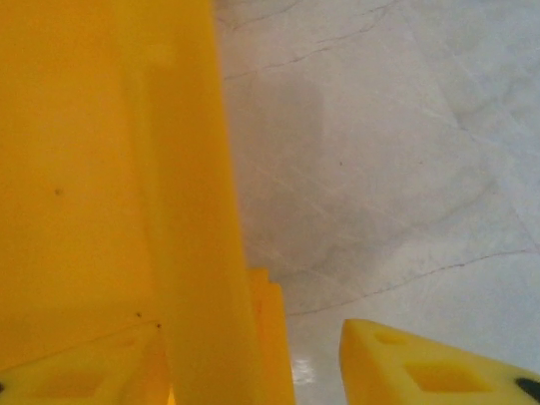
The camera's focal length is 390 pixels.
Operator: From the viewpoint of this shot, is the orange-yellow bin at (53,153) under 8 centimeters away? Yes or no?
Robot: no
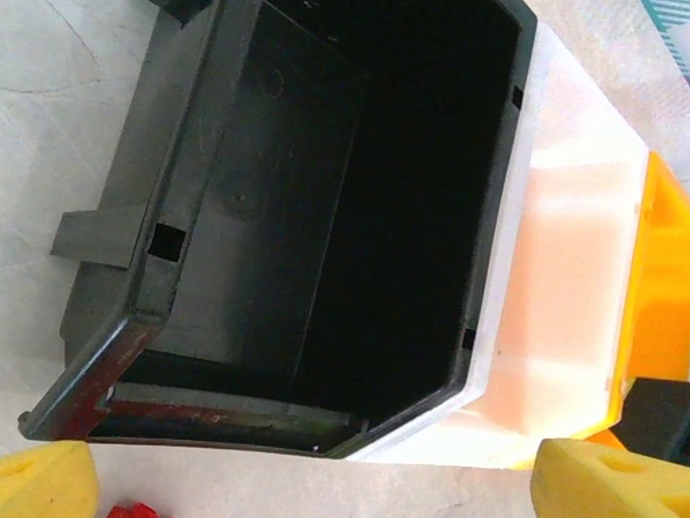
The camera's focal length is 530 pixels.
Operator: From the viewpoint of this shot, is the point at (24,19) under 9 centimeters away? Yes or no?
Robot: no
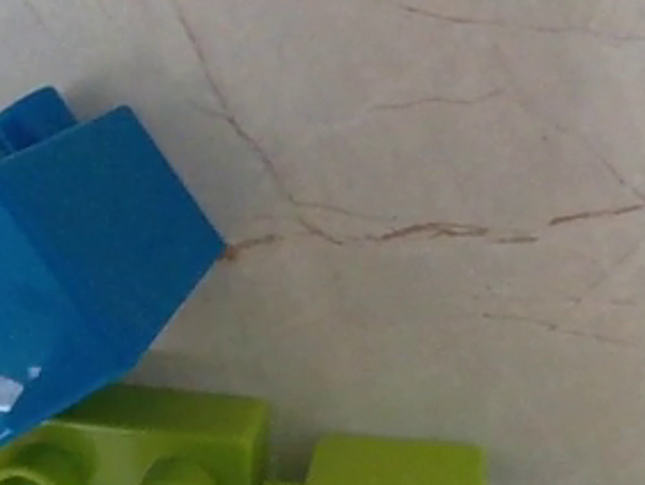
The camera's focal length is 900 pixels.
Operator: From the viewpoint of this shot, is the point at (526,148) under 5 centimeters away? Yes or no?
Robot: no
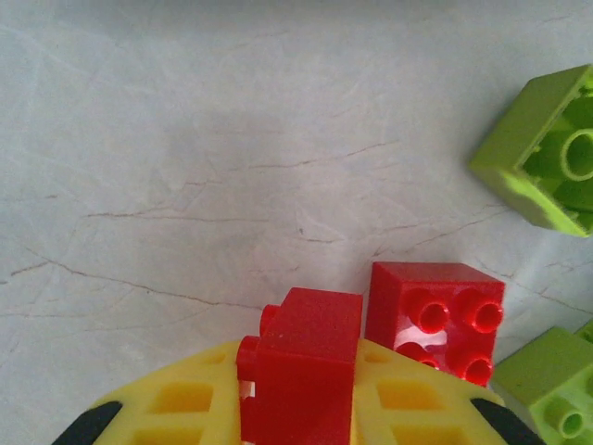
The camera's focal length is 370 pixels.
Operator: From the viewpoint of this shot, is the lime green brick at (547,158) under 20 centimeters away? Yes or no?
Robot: yes
